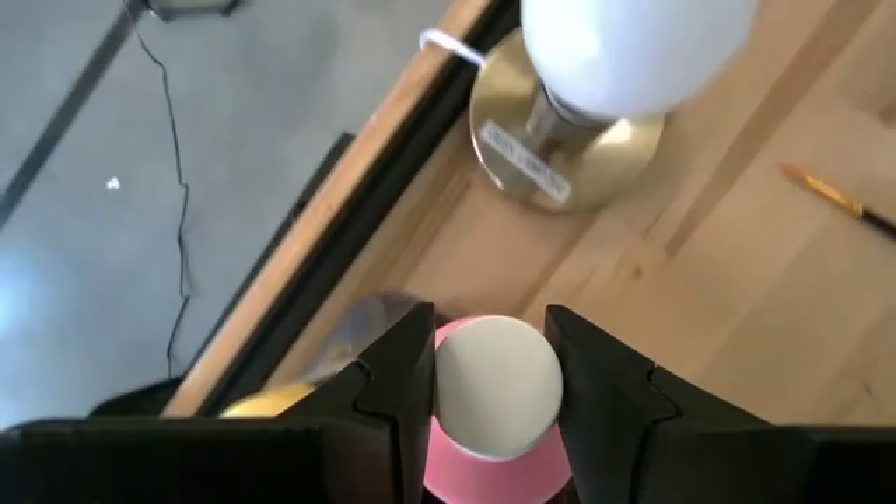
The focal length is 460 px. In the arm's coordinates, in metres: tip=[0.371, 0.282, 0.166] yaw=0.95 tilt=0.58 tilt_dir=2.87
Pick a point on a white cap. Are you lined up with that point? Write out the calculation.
White cap: at (489, 385)
Spot straight below the gripper: (492, 334)
Offset right in the picture ≈ 0.002 m
Offset up in the picture ≈ -0.010 m
Picture right, in the arm's axes = (cos(yaw), sin(yaw)) = (cos(0.95), sin(0.95)) = (0.582, 0.813)
Picture up, in the arm's axes = (-sin(yaw), cos(yaw)) = (-0.813, 0.582)
Move = offset right × picture right + offset up × picture up = 0.002 × (0.582, 0.813) + (-0.010) × (-0.813, 0.582) = (0.009, -0.004) m
Goal = tip + move = (0.371, 0.282) + (0.009, -0.004) = (0.380, 0.278) m
Length of the move = √(0.009² + (-0.004)²) = 0.010 m
Lined up (within 0.02 m)? 0.010 < 0.02, so yes
